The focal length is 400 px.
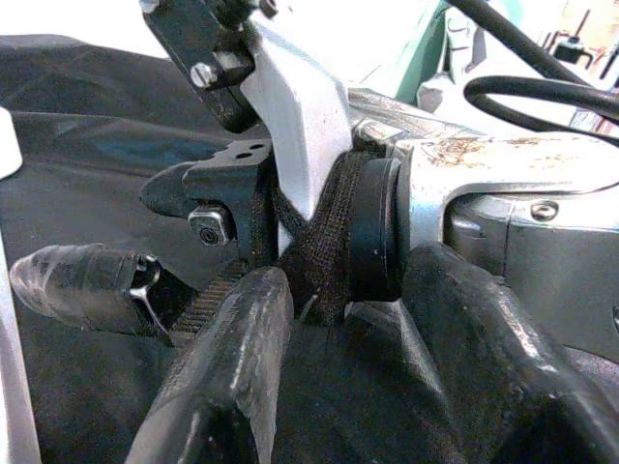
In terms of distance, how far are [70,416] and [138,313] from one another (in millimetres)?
45

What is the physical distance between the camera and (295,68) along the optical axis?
0.107 metres

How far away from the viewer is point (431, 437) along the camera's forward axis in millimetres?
141

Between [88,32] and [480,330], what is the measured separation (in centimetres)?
52.3

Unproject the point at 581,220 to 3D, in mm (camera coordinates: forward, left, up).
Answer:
(93, -63, 2)

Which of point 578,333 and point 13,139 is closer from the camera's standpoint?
point 578,333

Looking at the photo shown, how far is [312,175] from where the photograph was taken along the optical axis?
11.4 cm

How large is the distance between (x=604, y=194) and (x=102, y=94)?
356 millimetres

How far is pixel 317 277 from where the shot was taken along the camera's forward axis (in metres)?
0.115

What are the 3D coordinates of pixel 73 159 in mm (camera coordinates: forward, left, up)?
(261, 161, 46)

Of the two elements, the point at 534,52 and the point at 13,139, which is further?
the point at 13,139

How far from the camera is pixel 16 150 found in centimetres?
25.0

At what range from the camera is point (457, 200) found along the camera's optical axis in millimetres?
109

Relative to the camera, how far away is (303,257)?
118mm

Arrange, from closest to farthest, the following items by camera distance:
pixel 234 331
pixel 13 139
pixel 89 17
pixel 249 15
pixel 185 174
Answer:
pixel 234 331 < pixel 249 15 < pixel 185 174 < pixel 13 139 < pixel 89 17

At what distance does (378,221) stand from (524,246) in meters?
0.037

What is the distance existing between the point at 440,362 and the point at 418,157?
59 mm

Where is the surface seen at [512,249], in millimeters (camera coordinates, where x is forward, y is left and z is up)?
(100, -50, -5)

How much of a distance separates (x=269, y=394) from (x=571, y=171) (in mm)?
94

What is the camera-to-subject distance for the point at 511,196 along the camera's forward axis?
0.339 ft

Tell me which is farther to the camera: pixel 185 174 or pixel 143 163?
pixel 143 163

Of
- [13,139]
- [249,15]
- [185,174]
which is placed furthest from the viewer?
[13,139]

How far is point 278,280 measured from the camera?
9.3 cm
